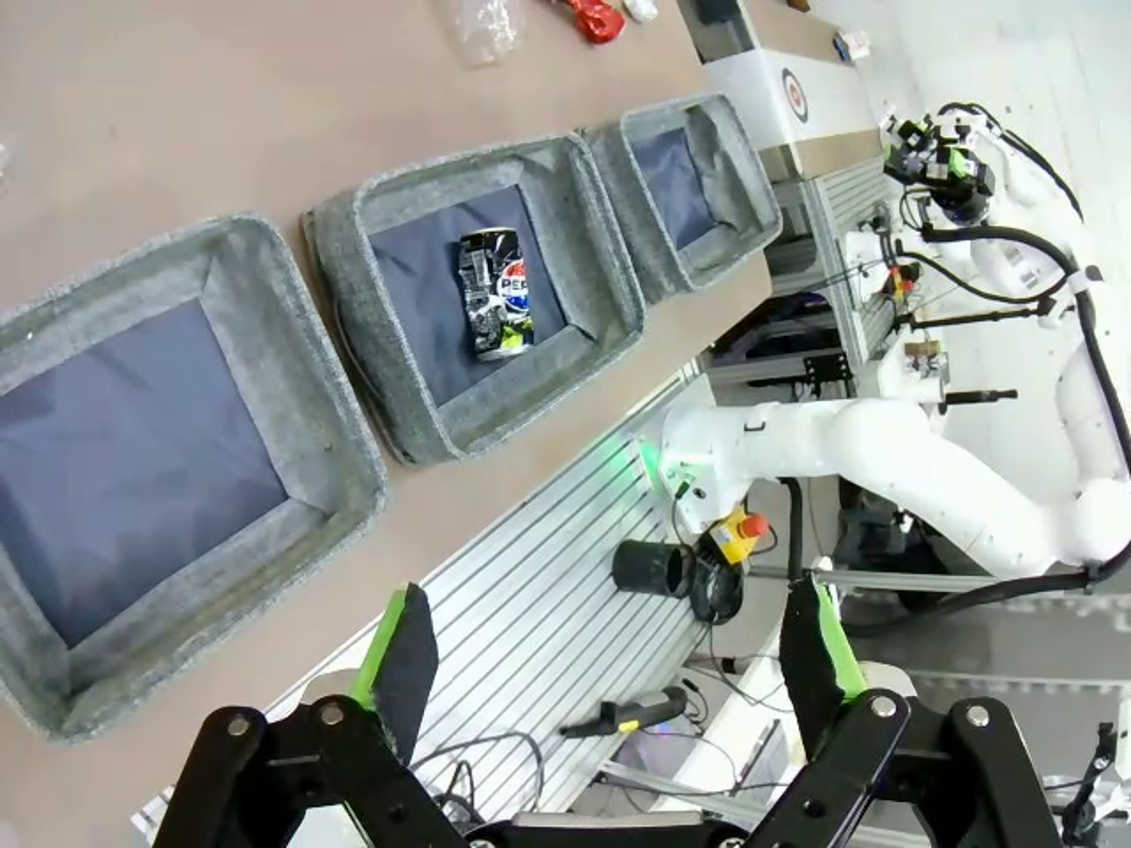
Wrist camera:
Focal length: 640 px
**Question:** How wide does the dark can @ (x=492, y=269) measure? Reply in plain English.
**Answer:** 0.055m

**Question:** From the camera, how far is the dark can @ (x=492, y=269)? Reply in plain English.
**Answer:** 0.541m or so.

**Question:** What is the real-world size of the dark can @ (x=492, y=269) at its longest? Reply in plain English.
**Answer:** That's around 0.113m.

